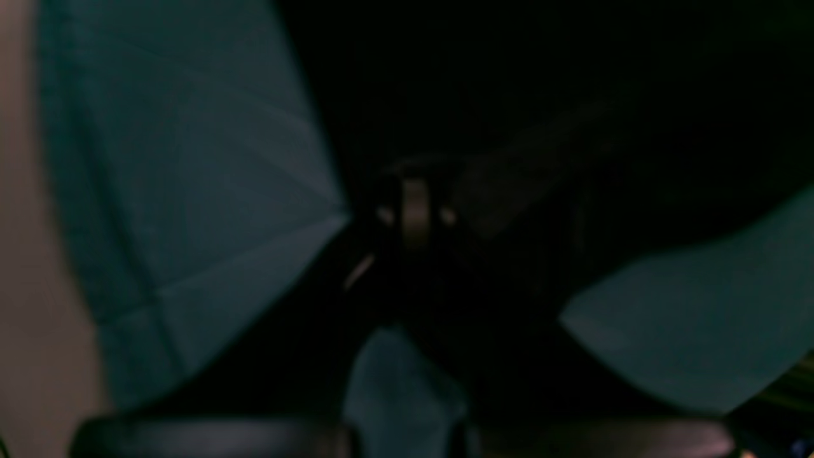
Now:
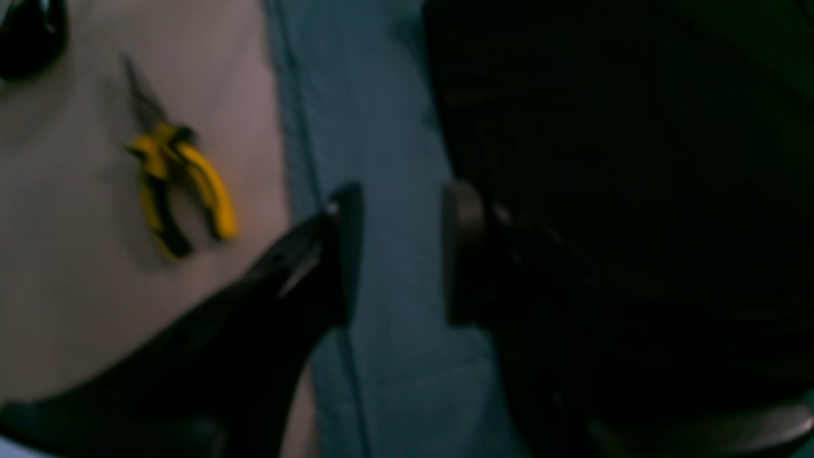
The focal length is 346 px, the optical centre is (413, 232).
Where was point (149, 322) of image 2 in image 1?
out of view
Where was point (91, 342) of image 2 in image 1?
out of view
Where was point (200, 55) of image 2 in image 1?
out of view
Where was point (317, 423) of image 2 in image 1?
[99, 344]
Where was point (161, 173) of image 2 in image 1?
out of view
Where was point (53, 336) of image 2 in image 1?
out of view
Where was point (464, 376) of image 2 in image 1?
[302, 243]
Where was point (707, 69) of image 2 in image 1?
out of view
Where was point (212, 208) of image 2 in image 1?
out of view
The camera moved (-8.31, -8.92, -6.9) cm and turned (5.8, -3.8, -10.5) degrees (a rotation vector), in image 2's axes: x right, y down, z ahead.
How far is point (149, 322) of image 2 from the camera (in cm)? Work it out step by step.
In image 1: out of view, so can't triangulate
Depth by eye: about 24.6 cm
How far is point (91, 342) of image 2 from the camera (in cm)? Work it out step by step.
In image 1: out of view, so can't triangulate
Depth by eye: about 24.3 cm
